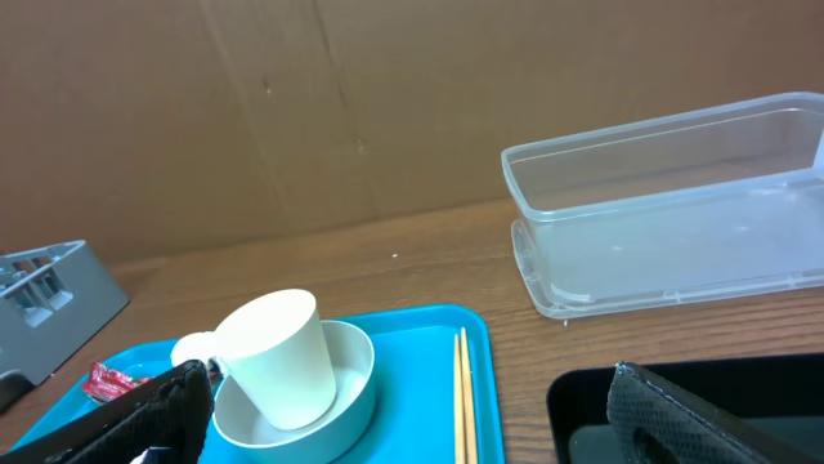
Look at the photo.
If every pixel's y were replaced by height minus y, which side would the cup @ <267, 340> land on, right or left?
left
Would telling the robot to swing its gripper leftward in the camera frame send it away from it or toward it, with respect to the cup @ <267, 340>?
toward it
